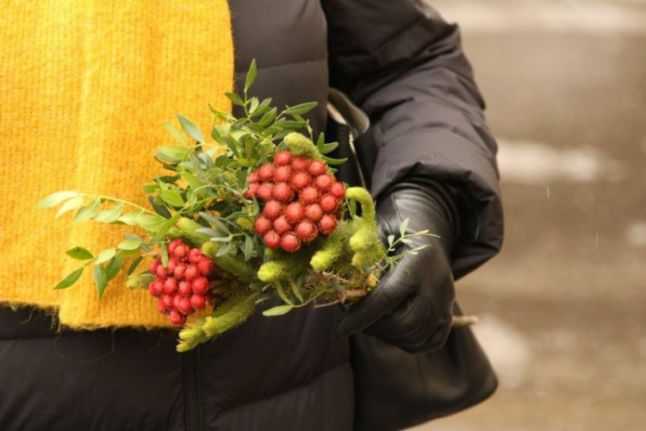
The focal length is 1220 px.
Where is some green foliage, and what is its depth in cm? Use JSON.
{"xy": [218, 321], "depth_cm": 97.2}
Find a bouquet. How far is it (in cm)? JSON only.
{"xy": [239, 223], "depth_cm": 94.9}
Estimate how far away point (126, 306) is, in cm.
110.7
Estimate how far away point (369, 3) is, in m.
1.353
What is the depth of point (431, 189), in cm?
129.9
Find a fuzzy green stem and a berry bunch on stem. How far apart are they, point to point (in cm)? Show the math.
Fuzzy green stem: at (231, 264), depth ≈ 97.0 cm
Berry bunch on stem: at (295, 201), depth ≈ 93.1 cm
Offset across the image ≈ 7.2 cm
Depth offset = 97.0 − 93.1 = 3.9 cm
Total distance = √(offset across the image² + depth offset²) = √(7.2² + 3.9²) = 8.2 cm
